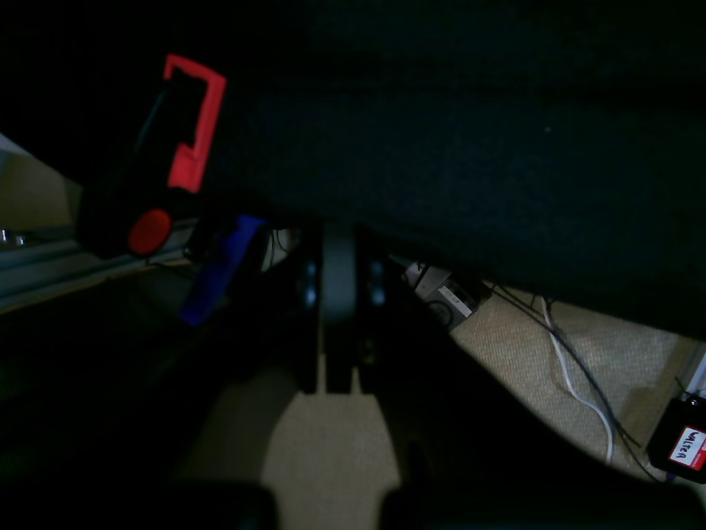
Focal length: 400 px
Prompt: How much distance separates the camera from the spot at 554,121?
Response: 12.8 cm.

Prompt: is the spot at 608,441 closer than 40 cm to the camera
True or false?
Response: False.

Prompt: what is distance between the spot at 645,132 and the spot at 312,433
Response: 118.4 cm.

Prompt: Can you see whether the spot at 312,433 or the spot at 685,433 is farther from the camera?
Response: The spot at 312,433.

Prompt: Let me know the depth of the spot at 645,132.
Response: 11.9 cm.

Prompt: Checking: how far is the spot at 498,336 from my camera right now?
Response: 92.3 cm.

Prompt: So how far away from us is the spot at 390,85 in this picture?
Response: 14.7 cm.

